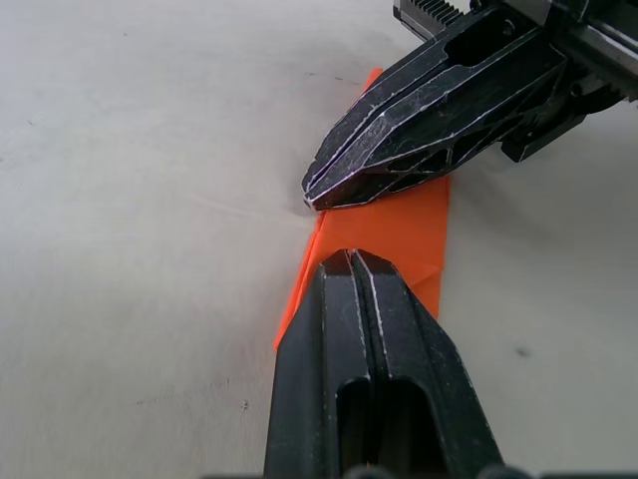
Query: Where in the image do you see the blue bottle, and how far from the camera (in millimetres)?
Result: I can't answer that: there isn't a blue bottle in the photo.
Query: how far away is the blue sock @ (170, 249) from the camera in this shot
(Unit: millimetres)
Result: This image doesn't seem to have a blue sock in it.
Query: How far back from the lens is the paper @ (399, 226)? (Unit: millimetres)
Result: around 115 millimeters
